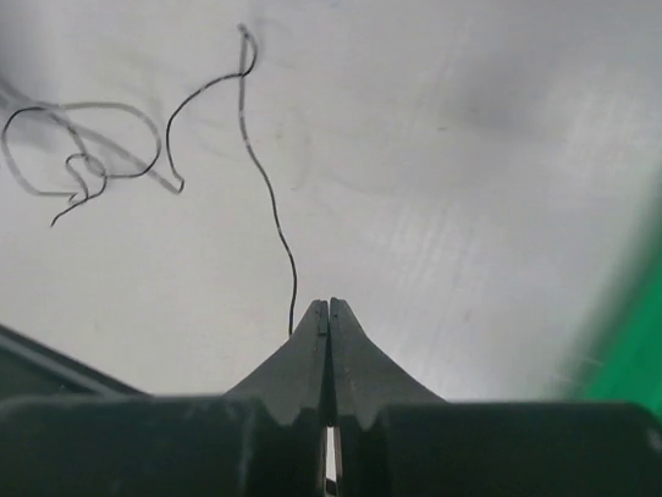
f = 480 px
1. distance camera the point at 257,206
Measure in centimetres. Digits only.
27.7
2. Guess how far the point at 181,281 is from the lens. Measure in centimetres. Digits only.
31.7
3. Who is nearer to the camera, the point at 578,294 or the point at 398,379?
point at 398,379
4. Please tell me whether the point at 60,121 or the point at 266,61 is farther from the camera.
point at 60,121
